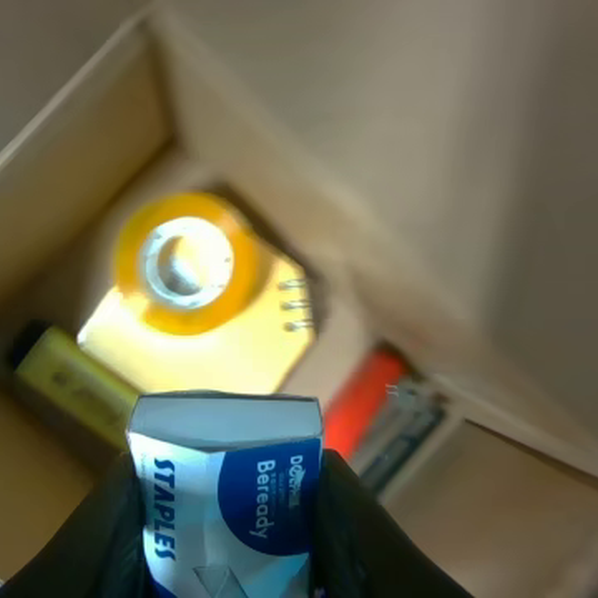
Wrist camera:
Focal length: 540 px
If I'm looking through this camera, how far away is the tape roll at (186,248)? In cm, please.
The depth is 21 cm.
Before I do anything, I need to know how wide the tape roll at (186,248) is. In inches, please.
That'd be about 2 in.
